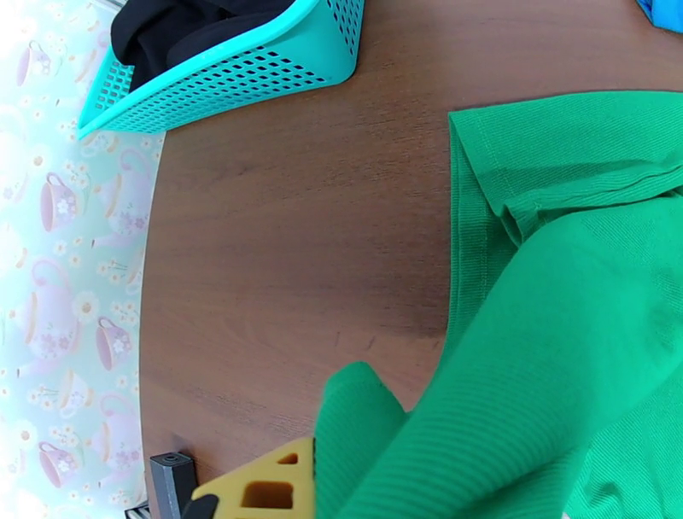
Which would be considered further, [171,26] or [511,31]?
[171,26]

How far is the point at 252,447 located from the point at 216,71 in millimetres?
278

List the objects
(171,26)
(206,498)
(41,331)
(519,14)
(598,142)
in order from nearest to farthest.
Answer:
1. (206,498)
2. (598,142)
3. (519,14)
4. (41,331)
5. (171,26)

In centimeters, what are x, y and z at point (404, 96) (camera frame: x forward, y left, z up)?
(22.2, -5.3, 11.8)

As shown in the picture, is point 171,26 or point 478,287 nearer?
point 478,287

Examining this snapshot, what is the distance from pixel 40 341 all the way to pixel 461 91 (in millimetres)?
454

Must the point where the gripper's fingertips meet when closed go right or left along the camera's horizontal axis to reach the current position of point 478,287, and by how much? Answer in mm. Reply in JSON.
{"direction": "right", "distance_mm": 80}

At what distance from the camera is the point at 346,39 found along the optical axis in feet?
0.684

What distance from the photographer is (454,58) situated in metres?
0.205

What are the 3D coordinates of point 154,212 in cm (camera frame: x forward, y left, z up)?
(35.8, 19.0, 6.0)

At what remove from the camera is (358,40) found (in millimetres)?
235

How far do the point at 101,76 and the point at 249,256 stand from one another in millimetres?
315

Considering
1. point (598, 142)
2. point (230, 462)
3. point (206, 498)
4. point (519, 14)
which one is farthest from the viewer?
point (230, 462)

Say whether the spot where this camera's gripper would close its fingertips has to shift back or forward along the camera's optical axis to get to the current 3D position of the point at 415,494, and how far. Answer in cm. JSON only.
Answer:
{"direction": "back", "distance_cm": 4.1}

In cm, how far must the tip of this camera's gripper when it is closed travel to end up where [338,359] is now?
13.4

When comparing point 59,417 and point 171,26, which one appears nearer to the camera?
point 59,417

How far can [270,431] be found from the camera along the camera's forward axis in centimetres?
24.4

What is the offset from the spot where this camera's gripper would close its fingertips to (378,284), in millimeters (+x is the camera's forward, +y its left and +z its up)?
(127, -28, 38)

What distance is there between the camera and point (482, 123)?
0.624 ft

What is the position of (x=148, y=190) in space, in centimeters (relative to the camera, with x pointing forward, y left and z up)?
(42.5, 23.8, 10.2)

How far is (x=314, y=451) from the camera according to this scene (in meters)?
0.077

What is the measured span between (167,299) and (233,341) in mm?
101

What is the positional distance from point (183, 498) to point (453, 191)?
1.104 ft

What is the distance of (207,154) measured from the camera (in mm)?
322

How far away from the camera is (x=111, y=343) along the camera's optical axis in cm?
36.9

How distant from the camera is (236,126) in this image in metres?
0.304

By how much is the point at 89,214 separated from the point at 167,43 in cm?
22.4
